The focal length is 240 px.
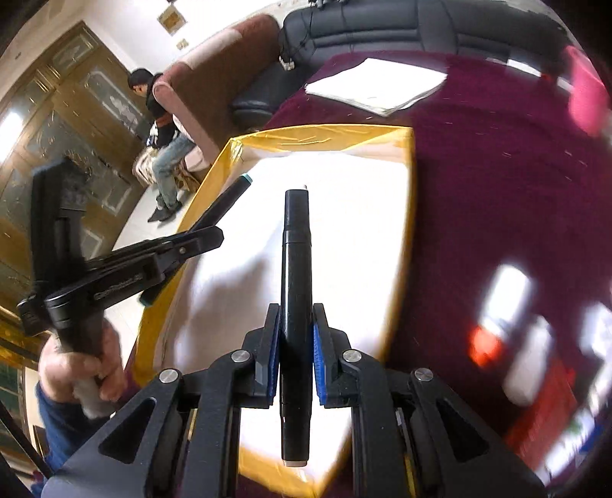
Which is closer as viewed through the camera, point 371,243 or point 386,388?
point 386,388

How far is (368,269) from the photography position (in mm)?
181

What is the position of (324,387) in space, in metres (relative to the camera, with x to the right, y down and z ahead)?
(0.009, 0.041, 0.063)

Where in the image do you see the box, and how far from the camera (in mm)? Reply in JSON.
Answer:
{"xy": [325, 136], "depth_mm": 235}

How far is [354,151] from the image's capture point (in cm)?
23.4

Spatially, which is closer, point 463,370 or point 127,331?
point 463,370

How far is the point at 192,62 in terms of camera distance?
30.43 inches

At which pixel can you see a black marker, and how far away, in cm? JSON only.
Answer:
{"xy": [295, 261], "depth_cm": 11.2}

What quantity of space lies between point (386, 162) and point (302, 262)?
17.1cm

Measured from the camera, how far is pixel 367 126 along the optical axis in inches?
7.91

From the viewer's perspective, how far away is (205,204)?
25.9 cm

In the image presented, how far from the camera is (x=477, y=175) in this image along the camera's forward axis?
0.173 metres

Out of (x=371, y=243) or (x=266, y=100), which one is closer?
(x=371, y=243)

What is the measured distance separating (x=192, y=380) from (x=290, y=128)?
257 mm

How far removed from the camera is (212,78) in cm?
89.5

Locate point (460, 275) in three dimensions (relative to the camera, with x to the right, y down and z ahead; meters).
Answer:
(0.129, 0.018, 0.150)

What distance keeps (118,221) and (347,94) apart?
9.440 ft

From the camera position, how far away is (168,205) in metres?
1.636

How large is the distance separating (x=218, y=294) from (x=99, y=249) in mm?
2866
